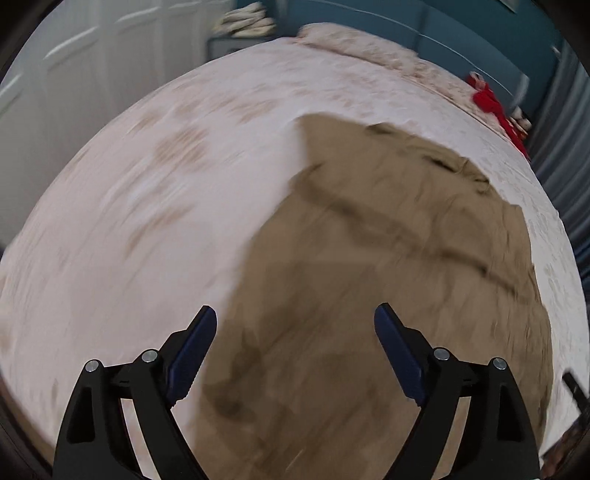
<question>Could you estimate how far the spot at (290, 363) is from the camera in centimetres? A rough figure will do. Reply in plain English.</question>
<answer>It's about 14 cm away.</answer>
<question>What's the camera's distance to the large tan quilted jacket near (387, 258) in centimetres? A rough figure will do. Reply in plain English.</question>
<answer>I'd estimate 19 cm.</answer>
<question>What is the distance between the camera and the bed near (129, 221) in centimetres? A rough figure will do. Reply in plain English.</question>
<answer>It's roughly 20 cm from the lens.</answer>
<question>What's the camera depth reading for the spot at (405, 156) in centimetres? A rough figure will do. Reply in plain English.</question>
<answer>Maybe 30 cm.</answer>
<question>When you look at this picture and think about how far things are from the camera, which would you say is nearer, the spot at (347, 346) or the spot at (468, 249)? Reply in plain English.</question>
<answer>Looks like the spot at (347, 346).</answer>
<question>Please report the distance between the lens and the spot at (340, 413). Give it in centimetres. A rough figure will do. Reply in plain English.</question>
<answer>Around 12 cm.</answer>
